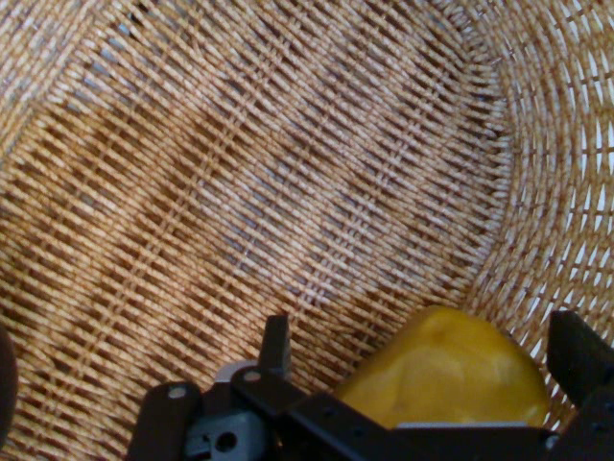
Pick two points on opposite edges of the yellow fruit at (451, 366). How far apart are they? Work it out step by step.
Physical span ≈ 5.5 cm
Endpoints: (359, 367), (536, 366)
Span in the image = sqrt((536 - 359)^2 + (367 - 366)^2) = 177 px
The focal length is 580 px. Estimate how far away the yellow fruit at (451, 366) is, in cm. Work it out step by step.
Depth = focal length * physical span / span in the image = 580 * 5.5 / 177 = 18.0 cm
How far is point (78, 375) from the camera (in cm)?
20.8
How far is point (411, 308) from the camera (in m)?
0.228
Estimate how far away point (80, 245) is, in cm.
21.0
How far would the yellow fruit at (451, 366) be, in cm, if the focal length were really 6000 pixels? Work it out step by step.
Depth = focal length * physical span / span in the image = 6000 * 5.5 / 177 = 186.4 cm
